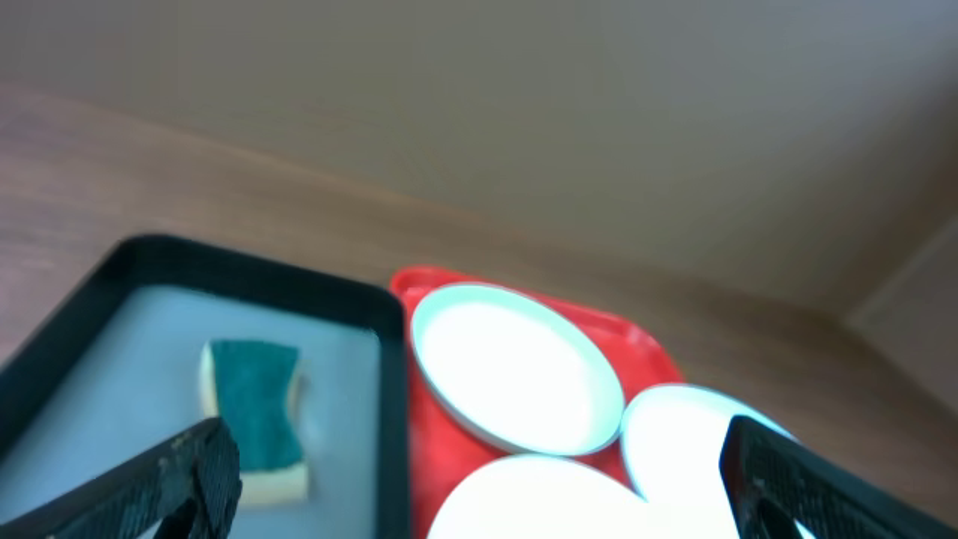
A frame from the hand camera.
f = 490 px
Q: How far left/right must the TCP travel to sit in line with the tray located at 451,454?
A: Left by 1.8 centimetres.
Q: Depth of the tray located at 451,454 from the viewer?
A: Approximately 31.3 centimetres.
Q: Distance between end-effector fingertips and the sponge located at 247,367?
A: Approximately 21.6 centimetres.
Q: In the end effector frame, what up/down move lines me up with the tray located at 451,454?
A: Down by 17.2 centimetres.
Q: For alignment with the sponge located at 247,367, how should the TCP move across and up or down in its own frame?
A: Left by 12.8 centimetres and down by 9.4 centimetres.
